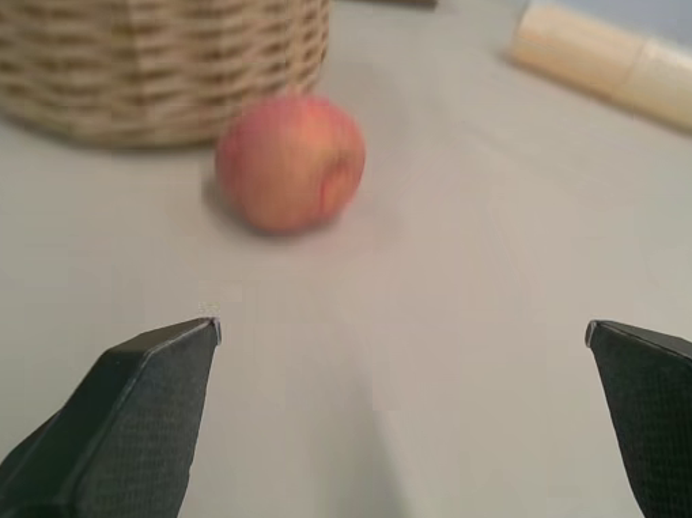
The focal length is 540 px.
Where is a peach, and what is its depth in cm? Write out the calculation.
Pixel: (291, 161)
Edge pixels: (245, 219), (337, 106)
Span in pixels = √((337 - 245)² + (219 - 106)²) = 146 px
Physical span ≈ 6.0 cm
Distance from the camera = focal length · physical span / span in pixels = 540 · 6.0 / 146 = 22.2 cm
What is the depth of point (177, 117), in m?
0.236
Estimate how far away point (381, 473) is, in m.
0.158
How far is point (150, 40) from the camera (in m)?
0.213
